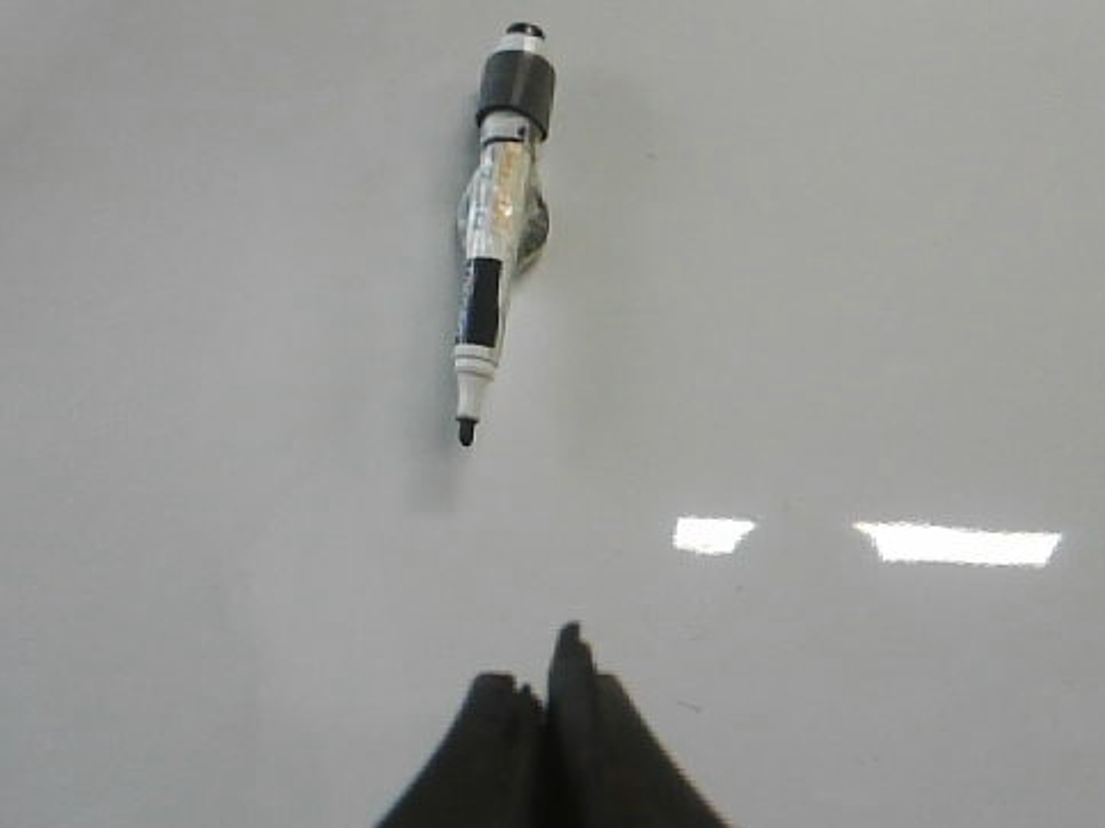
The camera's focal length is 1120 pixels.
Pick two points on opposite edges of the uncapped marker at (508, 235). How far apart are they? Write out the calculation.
Physical size ~ 3.1 cm
Opposite edges: (458, 233), (547, 237)
Apparent size = sqrt((547 - 458)**2 + (237 - 233)**2) = 89 px
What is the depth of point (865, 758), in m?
0.355
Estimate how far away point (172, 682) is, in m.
0.363
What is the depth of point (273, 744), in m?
0.361
